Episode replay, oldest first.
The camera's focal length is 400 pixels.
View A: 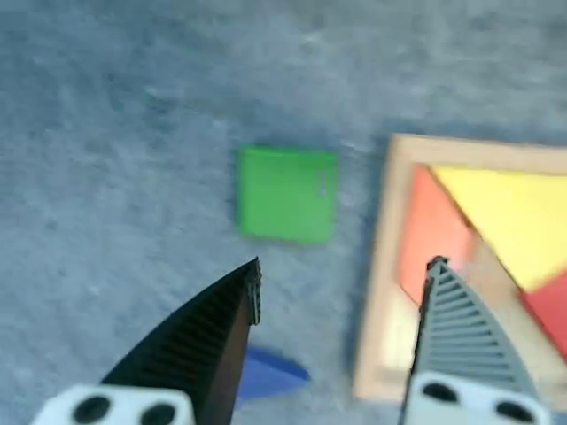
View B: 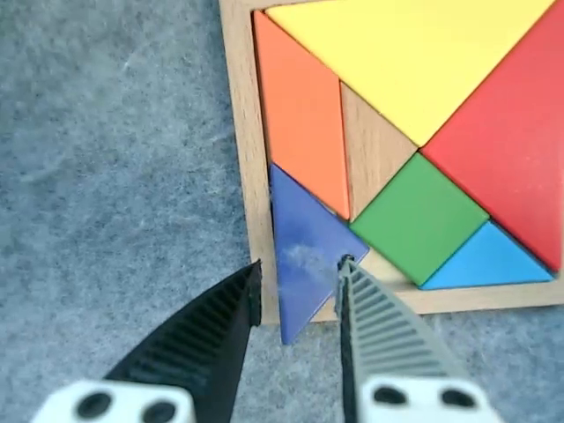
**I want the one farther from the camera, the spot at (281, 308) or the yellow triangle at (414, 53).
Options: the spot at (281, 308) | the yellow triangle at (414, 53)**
the spot at (281, 308)

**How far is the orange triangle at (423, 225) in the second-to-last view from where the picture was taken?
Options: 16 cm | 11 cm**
16 cm

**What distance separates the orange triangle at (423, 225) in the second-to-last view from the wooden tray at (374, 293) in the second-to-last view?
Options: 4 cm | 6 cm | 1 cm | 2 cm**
4 cm

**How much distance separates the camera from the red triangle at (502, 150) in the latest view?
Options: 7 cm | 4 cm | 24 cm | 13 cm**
13 cm

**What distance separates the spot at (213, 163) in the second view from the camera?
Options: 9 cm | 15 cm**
15 cm

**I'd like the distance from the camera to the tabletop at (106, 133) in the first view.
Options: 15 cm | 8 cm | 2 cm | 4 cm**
15 cm

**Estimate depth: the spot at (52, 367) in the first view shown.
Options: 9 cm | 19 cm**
19 cm

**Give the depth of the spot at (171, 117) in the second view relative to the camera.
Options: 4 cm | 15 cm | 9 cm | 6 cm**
15 cm

